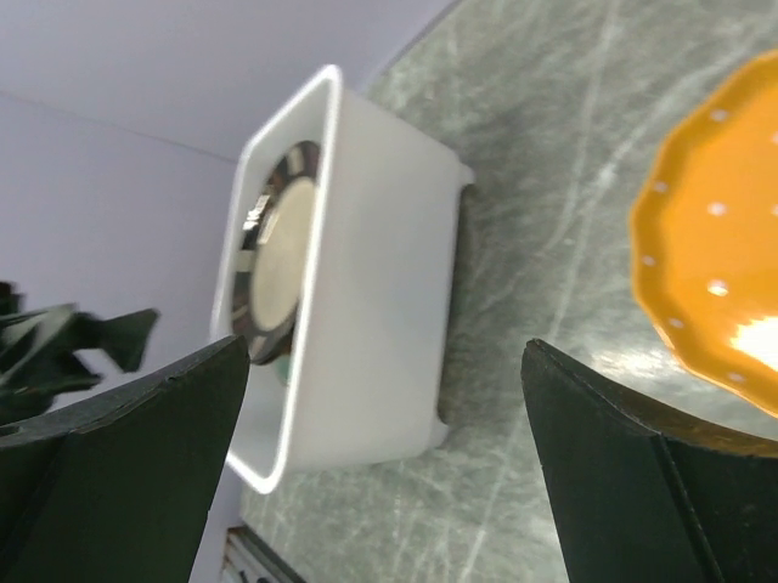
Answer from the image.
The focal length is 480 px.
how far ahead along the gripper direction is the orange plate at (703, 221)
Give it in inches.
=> ~5 inches
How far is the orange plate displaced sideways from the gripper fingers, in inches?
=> right 7 inches
